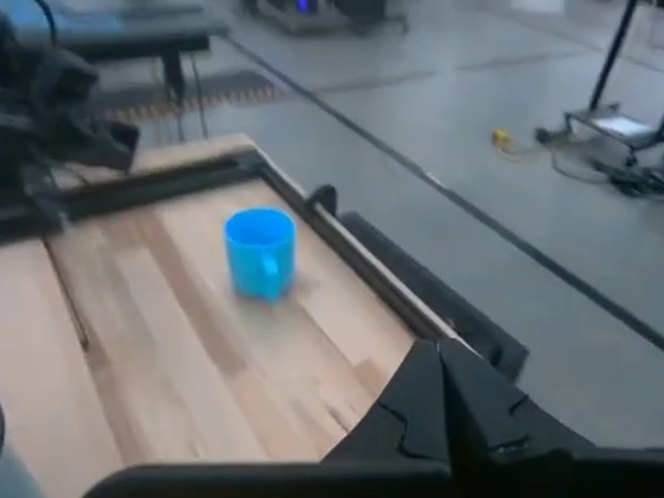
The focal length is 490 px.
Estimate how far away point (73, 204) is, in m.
0.72
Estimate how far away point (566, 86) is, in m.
4.00
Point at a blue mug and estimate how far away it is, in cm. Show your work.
Pixel: (260, 227)
Endpoints: (260, 207), (260, 298)
Size in pixels = 298 − 207 = 91 px
True size ≈ 11.4 cm
Distance = focal length × true size ÷ size in pixels = 490 × 11.4 ÷ 91 = 61.4 cm
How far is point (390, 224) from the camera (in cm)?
229.0
